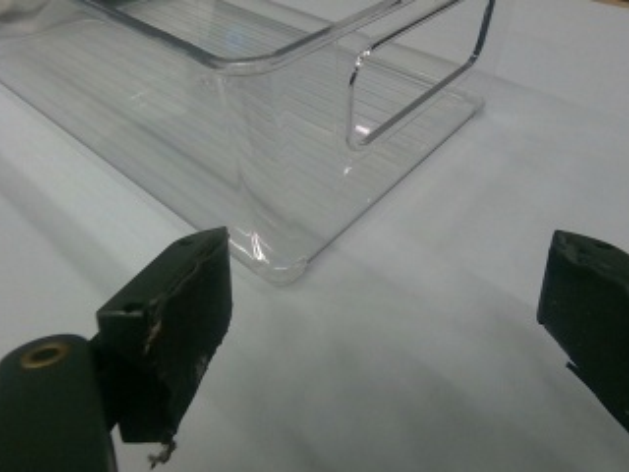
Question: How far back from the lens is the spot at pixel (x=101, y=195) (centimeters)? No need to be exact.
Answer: 19 cm

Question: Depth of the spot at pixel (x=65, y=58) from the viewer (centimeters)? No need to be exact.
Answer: 27 cm

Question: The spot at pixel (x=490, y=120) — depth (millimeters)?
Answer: 212 mm

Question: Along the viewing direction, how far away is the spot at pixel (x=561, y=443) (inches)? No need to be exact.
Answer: 4 in

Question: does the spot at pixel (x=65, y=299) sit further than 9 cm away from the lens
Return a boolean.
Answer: True

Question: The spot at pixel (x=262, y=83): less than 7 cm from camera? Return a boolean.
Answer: False

